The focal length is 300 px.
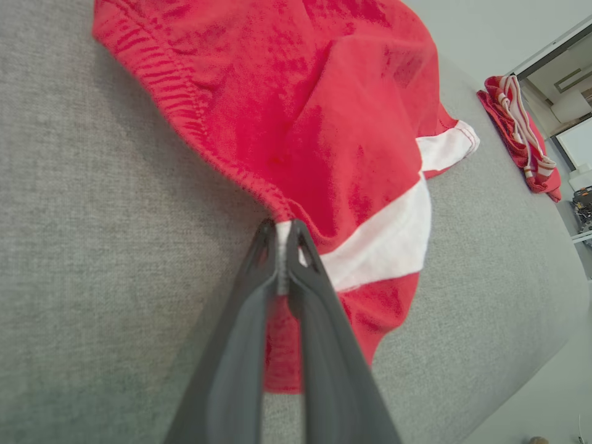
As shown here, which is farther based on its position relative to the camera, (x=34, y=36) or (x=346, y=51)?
(x=346, y=51)

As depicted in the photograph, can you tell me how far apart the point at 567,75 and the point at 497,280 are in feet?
15.323

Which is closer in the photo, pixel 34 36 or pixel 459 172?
pixel 34 36

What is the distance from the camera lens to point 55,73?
10.2 centimetres

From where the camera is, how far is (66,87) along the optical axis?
103 mm

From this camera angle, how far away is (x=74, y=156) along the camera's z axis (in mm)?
97

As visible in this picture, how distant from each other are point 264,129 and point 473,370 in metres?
0.214

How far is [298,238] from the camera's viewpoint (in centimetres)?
9.4

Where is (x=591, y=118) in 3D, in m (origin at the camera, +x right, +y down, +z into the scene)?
(2.956, -1.037, 3.025)

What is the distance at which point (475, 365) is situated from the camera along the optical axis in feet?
0.712

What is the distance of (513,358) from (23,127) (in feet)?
1.173

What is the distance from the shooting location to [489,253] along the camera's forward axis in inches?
10.61

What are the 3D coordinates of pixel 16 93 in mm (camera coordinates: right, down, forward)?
(-97, -45, 92)

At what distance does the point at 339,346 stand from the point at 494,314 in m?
0.240

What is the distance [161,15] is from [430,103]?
0.686ft

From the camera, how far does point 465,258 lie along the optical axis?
9.45 inches

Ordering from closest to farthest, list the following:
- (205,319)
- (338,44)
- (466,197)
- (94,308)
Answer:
(94,308), (205,319), (338,44), (466,197)

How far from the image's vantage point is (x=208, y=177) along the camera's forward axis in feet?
0.415

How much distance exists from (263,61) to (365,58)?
0.217 ft

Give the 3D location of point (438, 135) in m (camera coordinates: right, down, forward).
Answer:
(0.122, -0.074, 0.262)

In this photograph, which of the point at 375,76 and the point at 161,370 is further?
the point at 375,76

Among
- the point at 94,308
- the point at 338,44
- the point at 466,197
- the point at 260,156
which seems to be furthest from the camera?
the point at 466,197

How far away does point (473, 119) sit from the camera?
1.304ft
